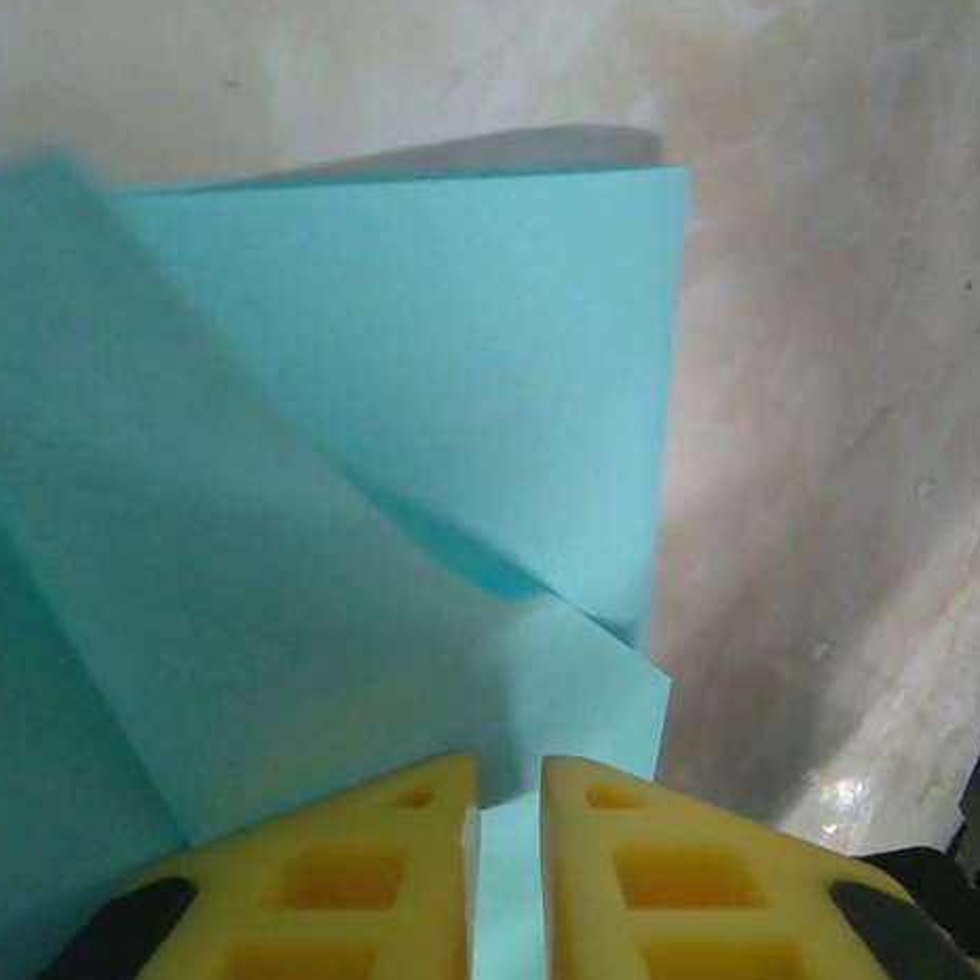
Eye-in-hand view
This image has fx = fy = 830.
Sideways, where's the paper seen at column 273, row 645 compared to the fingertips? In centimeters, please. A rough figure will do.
About 2 centimeters to the left, I think.
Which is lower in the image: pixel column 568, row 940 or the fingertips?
Pixel column 568, row 940 is lower in the image.
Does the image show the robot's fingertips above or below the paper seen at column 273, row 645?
In the image, the robot's fingertips are below the paper seen at column 273, row 645.
